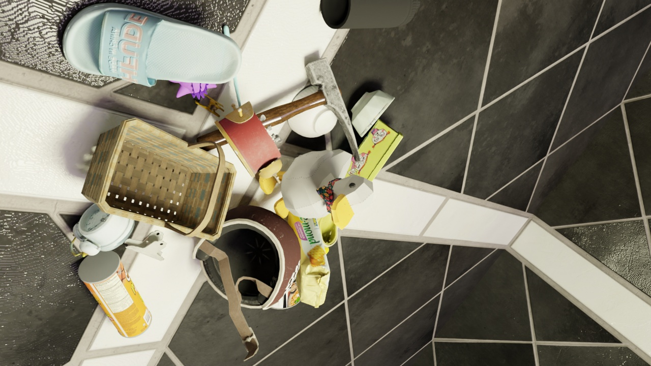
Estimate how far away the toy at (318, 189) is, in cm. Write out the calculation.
Opposite edges: (280, 189), (373, 189)
True size parallel to the image plane ≈ 19.8 cm
Size in pixels = 373 - 280 = 93 px
Focal length ≈ 470 px
Depth = focal length * true size / size in pixels = 470 * 19.8 / 93 = 100.1 cm
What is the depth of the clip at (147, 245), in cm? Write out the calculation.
Opposite edges: (124, 243), (163, 258)
True size parallel to the image plane ≈ 8.6 cm
Size in pixels = sqrt((163 - 124)^2 + (258 - 243)^2) = 42 px
Depth = focal length * true size / size in pixels = 470 * 8.6 / 42 = 96.2 cm
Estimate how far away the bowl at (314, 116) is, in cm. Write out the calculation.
Opposite edges: (302, 89), (327, 133)
True size parallel to the image plane ≈ 11.0 cm
Size in pixels = sqrt((327 - 302)^2 + (133 - 89)^2) = 51 px
Depth = focal length * true size / size in pixels = 470 * 11.0 / 51 = 101.4 cm
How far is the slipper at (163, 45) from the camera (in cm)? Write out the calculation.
Opposite edges: (65, 30), (240, 67)
True size parallel to the image plane ≈ 25.7 cm
Size in pixels = sqrt((240 - 65)^2 + (67 - 30)^2) = 179 px
Depth = focal length * true size / size in pixels = 470 * 25.7 / 179 = 67.5 cm
